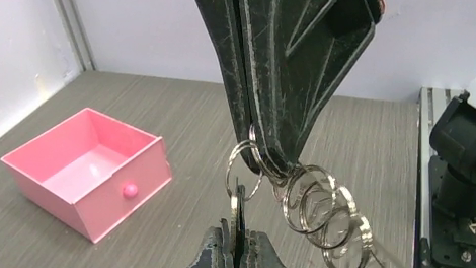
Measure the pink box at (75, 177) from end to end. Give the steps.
True span ≈ 16.5 cm
Edge pixels: (41, 206), (135, 128)
Apparent span = √((135 - 41)² + (206 - 128)²) = 122 px
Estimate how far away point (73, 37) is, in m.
0.854
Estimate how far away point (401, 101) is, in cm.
74.9
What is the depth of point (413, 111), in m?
0.681
